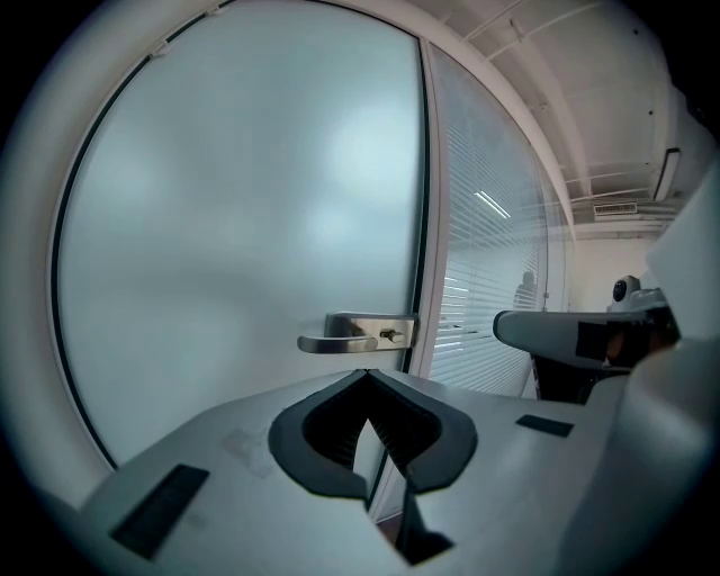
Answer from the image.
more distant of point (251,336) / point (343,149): point (343,149)
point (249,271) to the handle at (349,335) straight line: 19.1 cm
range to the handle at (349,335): 28.0 cm
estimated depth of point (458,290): 42.0 cm
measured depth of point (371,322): 29.4 cm
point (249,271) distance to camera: 23.1 cm
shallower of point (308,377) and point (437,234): point (308,377)
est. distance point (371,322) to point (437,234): 22.6 cm
